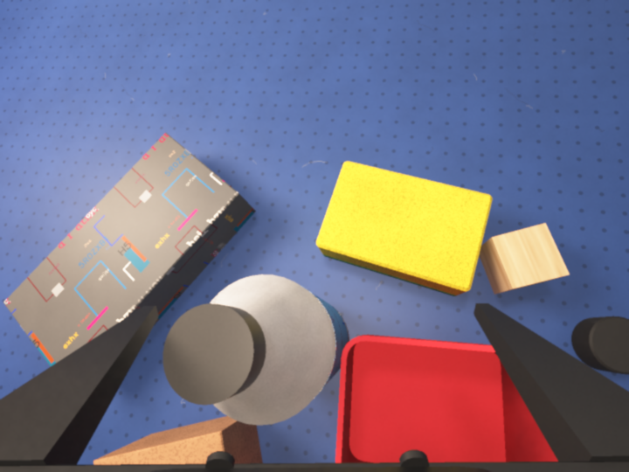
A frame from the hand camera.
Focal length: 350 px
Question: How deep is the block at (521, 259) relative to the fingertips, in the gripper's pointing direction?
Answer: ~0.105 meters

Question: Forward distance along the approach axis, fingertips to the bin at (432, 404)?
Answer: ~0.072 meters

Question: Robot, is the cylinder at (603, 343) under 0.5 meters from your finger tips? Yes or no?
Answer: yes

Question: What's the along-axis gap between the gripper tips and the box at (130, 251)?
Answer: ~0.144 meters

Question: gap between jaw tips and the sponge at (405, 227)?
Answer: ~0.149 meters

Question: Find the left/right offset of the bottle at (236, 350) relative to the tips of the gripper.
Answer: 0.025 meters left

Question: How far away from the fingertips is the spot at (552, 84)?
Answer: ~0.314 meters

